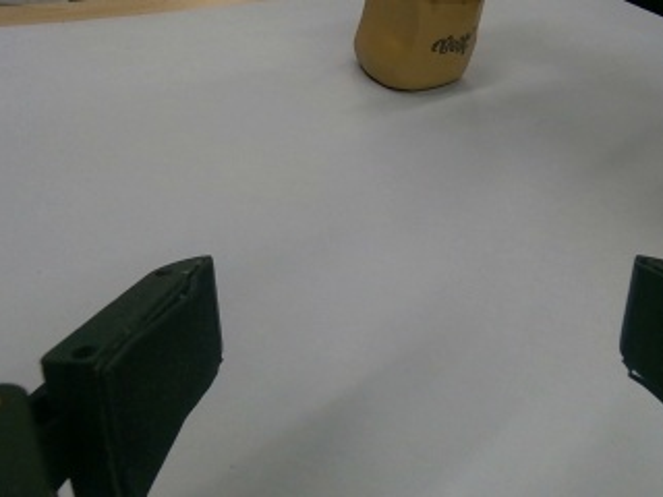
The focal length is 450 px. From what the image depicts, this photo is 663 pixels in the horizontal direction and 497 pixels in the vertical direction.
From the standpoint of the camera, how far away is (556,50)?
390 mm

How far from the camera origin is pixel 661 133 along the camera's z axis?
302 mm

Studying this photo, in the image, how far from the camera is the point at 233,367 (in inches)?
6.25

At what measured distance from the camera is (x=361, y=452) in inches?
5.55

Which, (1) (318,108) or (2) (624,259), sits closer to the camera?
(2) (624,259)

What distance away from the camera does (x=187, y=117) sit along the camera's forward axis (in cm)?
26.4

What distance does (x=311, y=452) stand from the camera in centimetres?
14.1

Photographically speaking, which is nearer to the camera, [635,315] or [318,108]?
[635,315]

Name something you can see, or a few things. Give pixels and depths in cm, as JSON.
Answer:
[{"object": "cup", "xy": [415, 48], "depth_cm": 28.4}]

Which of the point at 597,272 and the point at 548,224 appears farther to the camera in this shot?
the point at 548,224

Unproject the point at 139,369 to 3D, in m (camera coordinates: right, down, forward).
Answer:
(-0.028, 0.018, 0.068)

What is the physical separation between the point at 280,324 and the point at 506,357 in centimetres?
8.8

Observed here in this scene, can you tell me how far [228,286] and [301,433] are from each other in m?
0.066

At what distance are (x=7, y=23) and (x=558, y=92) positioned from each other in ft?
1.293

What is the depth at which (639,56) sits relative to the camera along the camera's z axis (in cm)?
40.0

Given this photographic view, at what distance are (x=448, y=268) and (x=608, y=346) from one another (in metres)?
0.072

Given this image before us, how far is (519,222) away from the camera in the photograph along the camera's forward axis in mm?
223

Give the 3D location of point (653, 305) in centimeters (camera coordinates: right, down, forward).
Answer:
(6.0, 1.1, 7.9)
